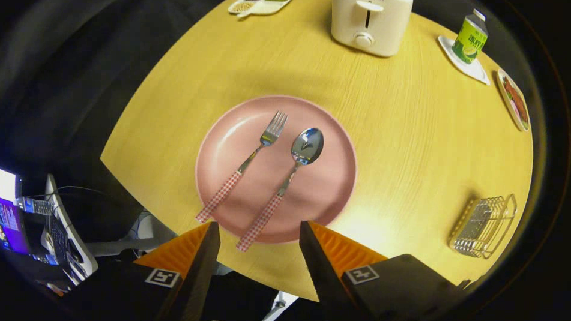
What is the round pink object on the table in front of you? It is a plate.
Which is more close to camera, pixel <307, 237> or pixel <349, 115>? Pixel <307, 237>.
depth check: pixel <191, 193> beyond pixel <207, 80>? No.
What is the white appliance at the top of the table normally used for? It is normally used for toasting slices of bread.
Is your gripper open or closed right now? It is open.
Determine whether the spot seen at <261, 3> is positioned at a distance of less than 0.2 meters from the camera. No.
